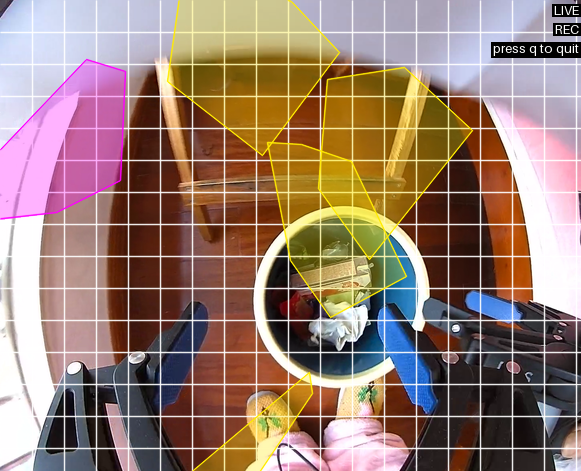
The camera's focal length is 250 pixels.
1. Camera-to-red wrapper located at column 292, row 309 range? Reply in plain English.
Somewhere near 39.9 cm.
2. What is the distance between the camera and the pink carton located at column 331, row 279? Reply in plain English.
43.2 cm.
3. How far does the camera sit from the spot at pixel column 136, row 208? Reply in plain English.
58.4 cm or so.
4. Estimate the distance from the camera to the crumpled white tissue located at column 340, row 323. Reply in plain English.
38.6 cm.
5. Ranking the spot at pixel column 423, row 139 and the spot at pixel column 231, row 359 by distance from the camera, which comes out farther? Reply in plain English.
The spot at pixel column 423, row 139 is farther.
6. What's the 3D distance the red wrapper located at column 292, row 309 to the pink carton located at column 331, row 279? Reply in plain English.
Around 8.8 cm.
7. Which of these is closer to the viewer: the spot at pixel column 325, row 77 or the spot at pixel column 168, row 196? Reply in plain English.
The spot at pixel column 168, row 196 is in front.
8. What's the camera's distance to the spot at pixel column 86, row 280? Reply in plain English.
Looks like 38.2 cm.
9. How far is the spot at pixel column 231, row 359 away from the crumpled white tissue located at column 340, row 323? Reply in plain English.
roughly 30.9 cm
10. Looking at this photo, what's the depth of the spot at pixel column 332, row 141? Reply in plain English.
Its depth is about 65.5 cm.
